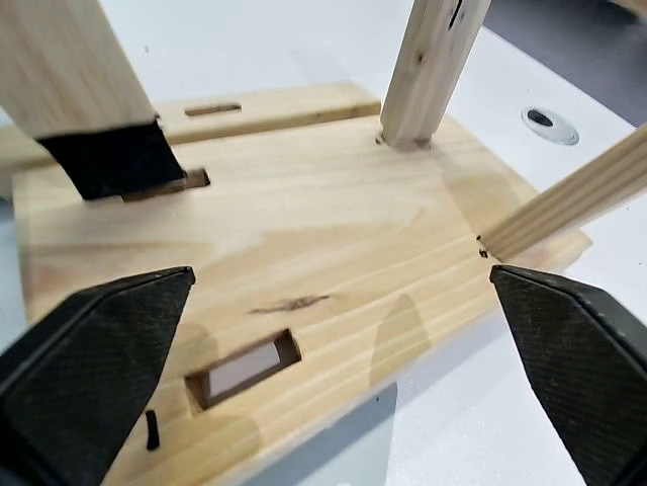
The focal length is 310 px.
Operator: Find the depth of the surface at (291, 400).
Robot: around 10.0 cm
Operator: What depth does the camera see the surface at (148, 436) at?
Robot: around 8.8 cm
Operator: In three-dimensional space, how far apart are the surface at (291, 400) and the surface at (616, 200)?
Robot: around 13.3 cm
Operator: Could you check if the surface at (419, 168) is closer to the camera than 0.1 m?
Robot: no
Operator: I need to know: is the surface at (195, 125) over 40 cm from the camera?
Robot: no
